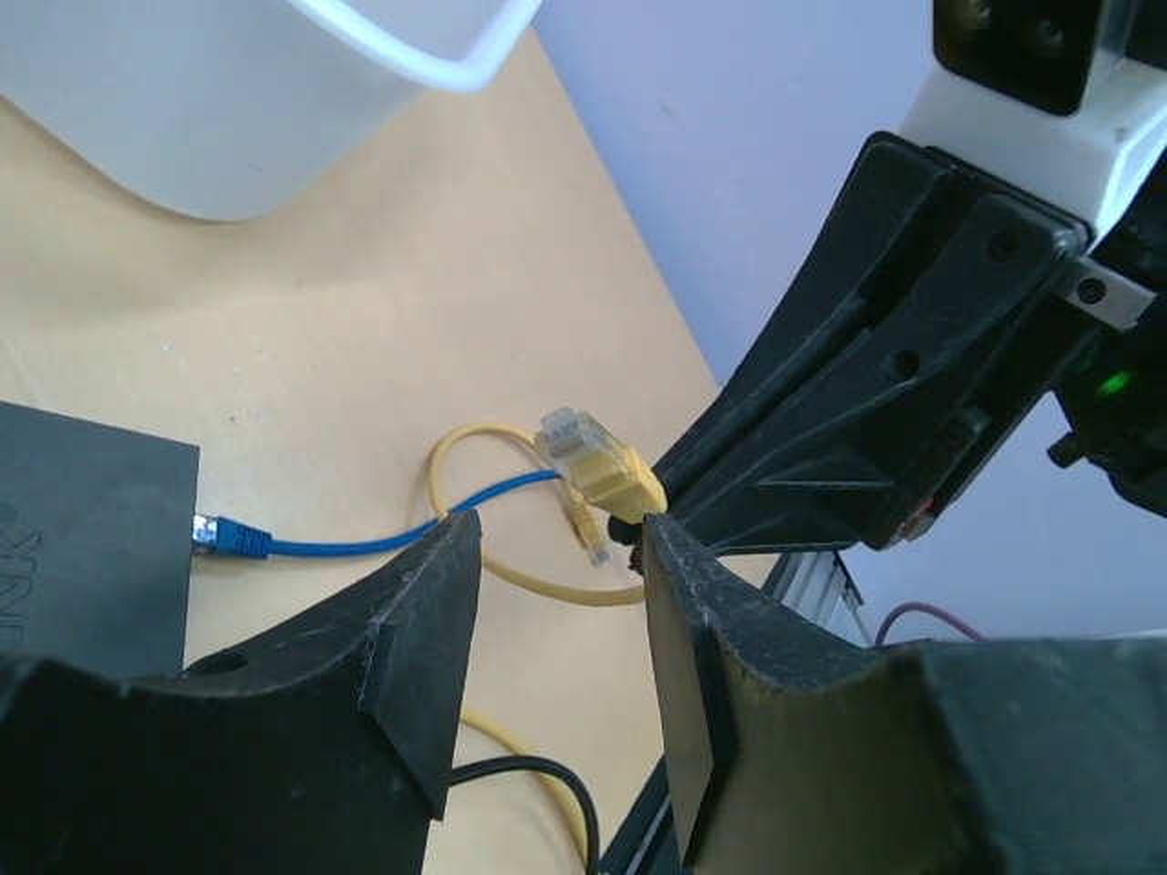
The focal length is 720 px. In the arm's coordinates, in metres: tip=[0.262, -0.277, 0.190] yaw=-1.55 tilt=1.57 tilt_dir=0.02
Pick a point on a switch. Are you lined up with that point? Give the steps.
Switch: pixel (82, 529)
Going straight down, the gripper lands at: (179, 715)
Error right in the image: about -0.055 m
Error up in the image: about 0.038 m
Image right, in the arm's axes = (cos(yaw), sin(yaw)) = (cos(-1.55), sin(-1.55)) = (0.021, -1.000)
Image up, in the arm's axes = (-sin(yaw), cos(yaw)) = (1.000, 0.021)
Move = error right * image right + error up * image up = -0.055 * (0.021, -1.000) + 0.038 * (1.000, 0.021) = (0.037, 0.056) m
New position = tip + move = (0.262, -0.277) + (0.037, 0.056) = (0.299, -0.221) m
Length of the move = sqrt(0.037^2 + 0.056^2) = 0.067 m
Lined up (within 0.02 m)? 0.067 >= 0.02, so no
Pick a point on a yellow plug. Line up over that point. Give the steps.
Yellow plug: pixel (600, 465)
Going straight down, the gripper lands at: (179, 715)
Error right in the image: about -0.006 m (measured in the arm's xy plane; from this camera angle, the point appears right of the landing spot)
Error up in the image: about 0.005 m
Image right, in the arm's axes = (cos(yaw), sin(yaw)) = (cos(-1.55), sin(-1.55)) = (0.021, -1.000)
Image up, in the arm's axes = (-sin(yaw), cos(yaw)) = (1.000, 0.021)
Move = error right * image right + error up * image up = -0.006 * (0.021, -1.000) + 0.005 * (1.000, 0.021) = (0.005, 0.006) m
New position = tip + move = (0.262, -0.277) + (0.005, 0.006) = (0.267, -0.271) m
Length of the move = sqrt(0.005^2 + 0.006^2) = 0.008 m
Lined up before moving (within 0.02 m)? 0.008 < 0.02, so yes
